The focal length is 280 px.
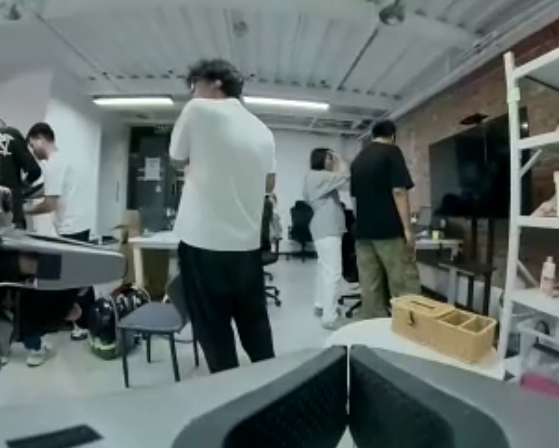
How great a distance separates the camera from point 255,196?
52.38 inches

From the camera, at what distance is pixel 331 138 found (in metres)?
5.724

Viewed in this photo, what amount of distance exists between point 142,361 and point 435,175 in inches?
111.17

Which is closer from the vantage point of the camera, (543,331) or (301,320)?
(543,331)

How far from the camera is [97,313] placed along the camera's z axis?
185.7cm

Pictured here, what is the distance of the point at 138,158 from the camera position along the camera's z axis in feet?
19.377

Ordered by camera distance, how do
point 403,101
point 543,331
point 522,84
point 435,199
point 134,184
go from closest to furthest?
1. point 543,331
2. point 522,84
3. point 435,199
4. point 403,101
5. point 134,184

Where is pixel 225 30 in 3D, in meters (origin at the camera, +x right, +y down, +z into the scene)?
(-0.680, -2.090, 2.792)

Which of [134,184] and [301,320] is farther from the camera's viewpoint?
[134,184]

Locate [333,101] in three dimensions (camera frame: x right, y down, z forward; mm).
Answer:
(792, -1954, 4181)

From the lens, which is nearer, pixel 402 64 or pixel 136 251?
pixel 136 251

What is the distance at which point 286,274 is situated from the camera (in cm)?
443.2

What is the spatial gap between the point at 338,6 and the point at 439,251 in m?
2.473

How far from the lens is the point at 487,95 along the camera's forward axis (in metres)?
2.021

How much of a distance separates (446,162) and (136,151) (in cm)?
597.4

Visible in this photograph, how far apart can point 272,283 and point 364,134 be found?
11.610 ft

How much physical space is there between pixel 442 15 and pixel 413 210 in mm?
2459

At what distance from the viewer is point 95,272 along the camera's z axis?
0.214 m

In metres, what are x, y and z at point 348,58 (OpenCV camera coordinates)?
(0.786, -2.110, 3.173)

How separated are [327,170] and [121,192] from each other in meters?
5.019

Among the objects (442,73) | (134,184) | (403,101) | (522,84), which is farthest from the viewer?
(134,184)

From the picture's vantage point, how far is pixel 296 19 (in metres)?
2.493

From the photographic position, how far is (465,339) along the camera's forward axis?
1.891 feet
